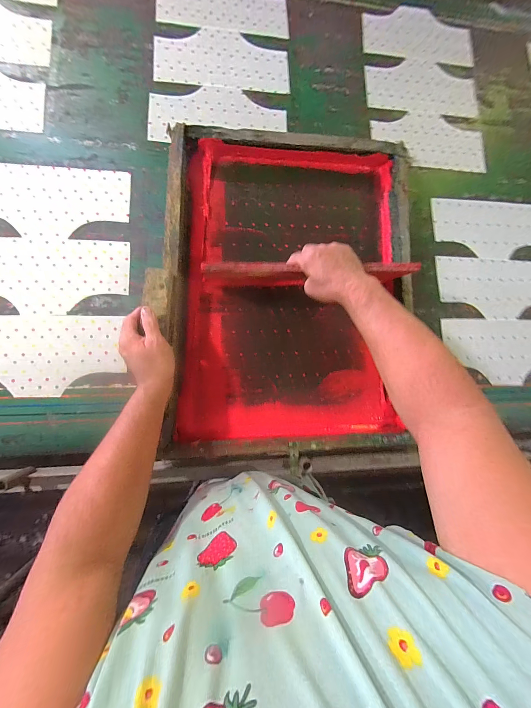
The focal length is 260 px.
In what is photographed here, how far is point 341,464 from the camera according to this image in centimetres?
54.5

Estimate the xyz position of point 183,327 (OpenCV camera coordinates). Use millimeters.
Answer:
(-165, -52, 527)

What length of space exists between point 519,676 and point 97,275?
694 mm

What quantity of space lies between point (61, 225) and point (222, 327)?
1.258 ft

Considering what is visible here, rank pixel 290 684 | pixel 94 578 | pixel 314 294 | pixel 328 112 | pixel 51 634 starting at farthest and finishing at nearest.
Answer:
pixel 328 112
pixel 314 294
pixel 94 578
pixel 51 634
pixel 290 684

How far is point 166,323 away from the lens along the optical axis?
0.470 metres

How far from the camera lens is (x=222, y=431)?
0.514m

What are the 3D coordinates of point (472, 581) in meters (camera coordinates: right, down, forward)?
(0.143, 0.157, 0.181)

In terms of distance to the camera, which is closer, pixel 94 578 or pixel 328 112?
pixel 94 578

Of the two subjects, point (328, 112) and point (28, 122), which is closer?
point (28, 122)

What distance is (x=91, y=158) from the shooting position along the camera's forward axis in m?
0.554

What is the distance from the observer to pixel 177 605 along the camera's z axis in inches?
9.02

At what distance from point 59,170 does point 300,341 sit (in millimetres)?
617

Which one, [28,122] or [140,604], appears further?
[28,122]

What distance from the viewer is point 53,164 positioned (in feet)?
1.780

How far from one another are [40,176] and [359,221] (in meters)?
0.692

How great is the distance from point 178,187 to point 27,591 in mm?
625

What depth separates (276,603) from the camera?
21.3 centimetres

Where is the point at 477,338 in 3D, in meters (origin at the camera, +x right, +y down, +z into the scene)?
(0.499, -0.036, 0.616)

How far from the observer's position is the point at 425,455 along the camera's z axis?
0.293 m

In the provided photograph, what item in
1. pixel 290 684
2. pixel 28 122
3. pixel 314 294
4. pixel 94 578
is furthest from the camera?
pixel 28 122

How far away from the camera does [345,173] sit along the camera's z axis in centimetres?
62.3

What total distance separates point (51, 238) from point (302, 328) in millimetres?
541
